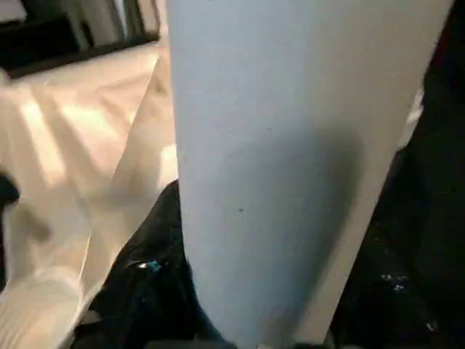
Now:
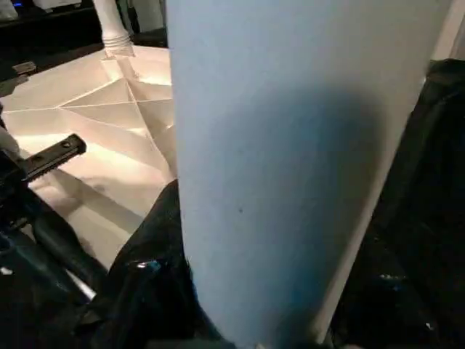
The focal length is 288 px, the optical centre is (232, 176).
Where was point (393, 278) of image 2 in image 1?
on the gripper
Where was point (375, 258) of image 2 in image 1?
on the gripper
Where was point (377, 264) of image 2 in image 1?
on the gripper
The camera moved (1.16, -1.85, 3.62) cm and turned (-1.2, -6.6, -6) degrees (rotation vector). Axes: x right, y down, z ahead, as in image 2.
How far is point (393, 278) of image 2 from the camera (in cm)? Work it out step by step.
Same point in image 1: it moves with the camera, so can't triangulate
Estimated depth ~ 6.6 cm
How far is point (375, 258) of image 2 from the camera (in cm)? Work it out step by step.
Same point in image 1: it moves with the camera, so can't triangulate
Estimated depth ~ 7.2 cm
